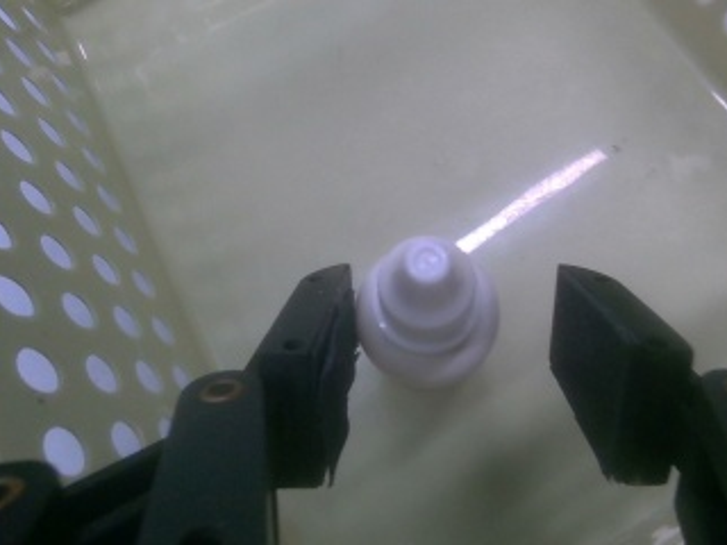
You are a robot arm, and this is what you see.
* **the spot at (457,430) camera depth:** 0.146 m
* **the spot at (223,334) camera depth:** 0.163 m
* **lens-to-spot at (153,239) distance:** 0.174 m
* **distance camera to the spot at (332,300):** 0.087 m
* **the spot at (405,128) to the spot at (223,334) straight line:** 0.093 m
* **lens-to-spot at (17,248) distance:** 0.106 m
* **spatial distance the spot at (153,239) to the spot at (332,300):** 0.110 m
